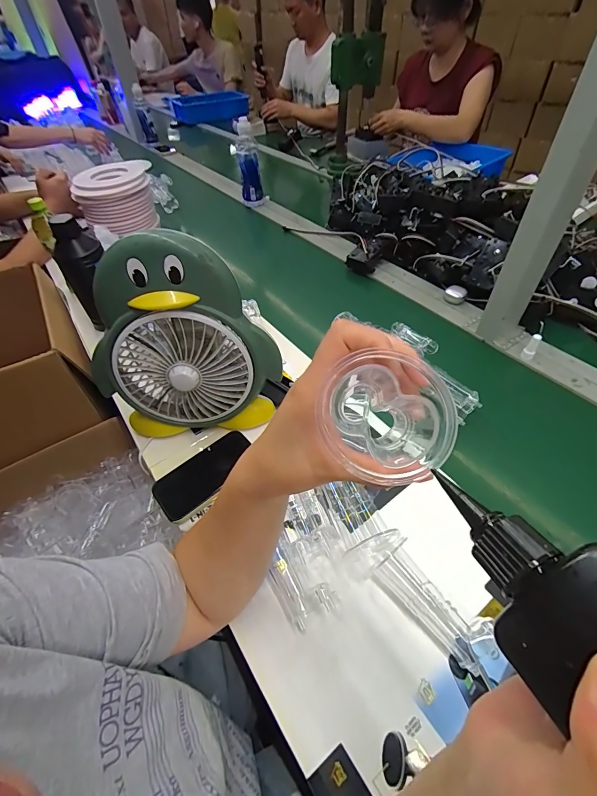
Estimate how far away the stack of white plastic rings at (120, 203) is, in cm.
103.9
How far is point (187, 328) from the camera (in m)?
0.44
